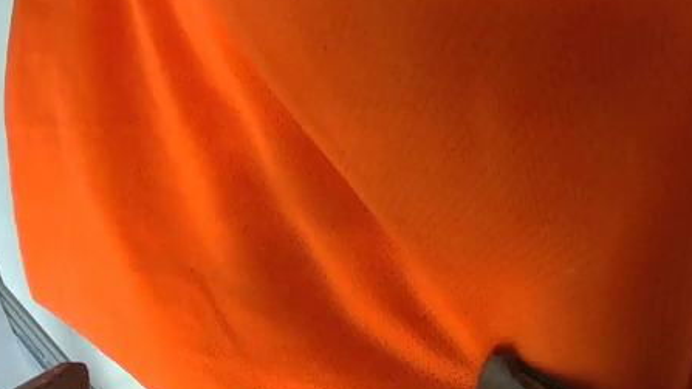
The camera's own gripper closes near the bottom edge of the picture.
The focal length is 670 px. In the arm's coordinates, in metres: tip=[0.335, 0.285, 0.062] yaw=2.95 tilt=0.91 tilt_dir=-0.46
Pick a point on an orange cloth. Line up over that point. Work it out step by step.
Orange cloth: pixel (411, 140)
Spot straight below the gripper: (360, 317)
Error right in the image ~ 0.011 m
Error up in the image ~ 0.052 m
Image right, in the arm's axes = (cos(yaw), sin(yaw)) = (cos(2.95), sin(2.95)) = (-0.982, 0.190)
Image up, in the arm's axes = (-sin(yaw), cos(yaw)) = (-0.190, -0.982)
Move = error right * image right + error up * image up = 0.011 * (-0.982, 0.190) + 0.052 * (-0.190, -0.982) = (-0.021, -0.049) m
Target = tip + move = (0.335, 0.285) + (-0.021, -0.049) = (0.314, 0.236) m
Length of the move = sqrt((-0.021)**2 + (-0.049)**2) = 0.053 m
Lined up to begin with (within 0.02 m)? 0.053 >= 0.02, so no
